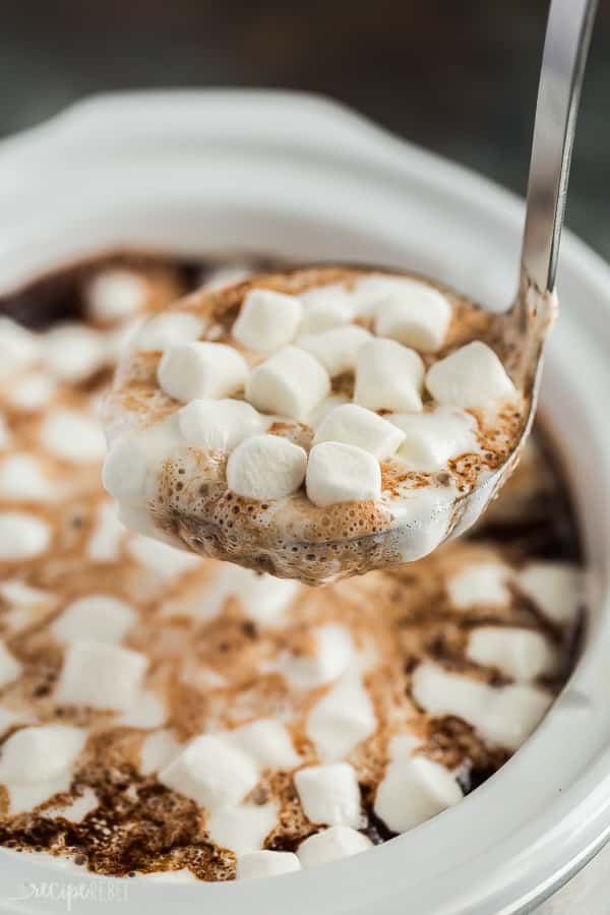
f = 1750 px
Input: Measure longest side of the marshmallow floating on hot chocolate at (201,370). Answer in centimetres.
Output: That's around 1.6 centimeters.
